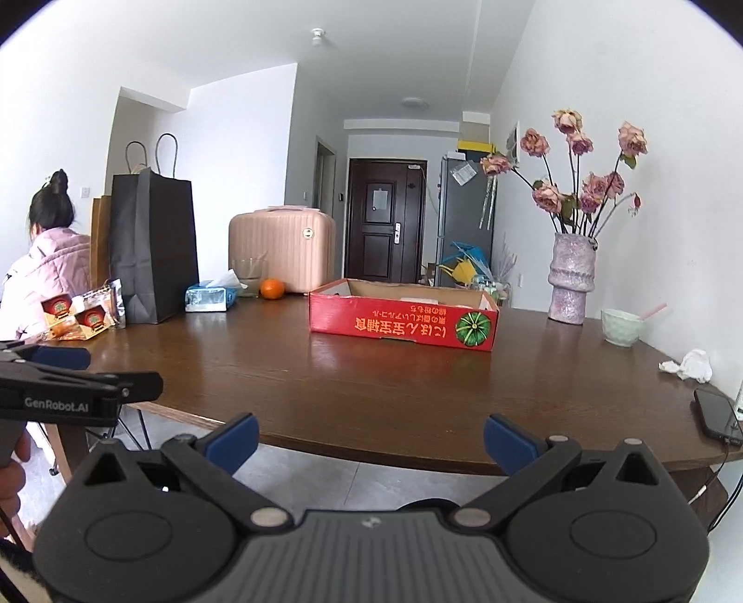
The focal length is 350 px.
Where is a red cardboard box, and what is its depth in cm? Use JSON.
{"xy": [362, 308], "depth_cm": 56.5}
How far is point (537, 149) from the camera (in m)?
0.65
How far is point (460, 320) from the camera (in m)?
0.54
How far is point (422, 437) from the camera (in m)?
0.30
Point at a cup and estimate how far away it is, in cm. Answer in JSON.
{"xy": [251, 269], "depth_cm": 88.2}
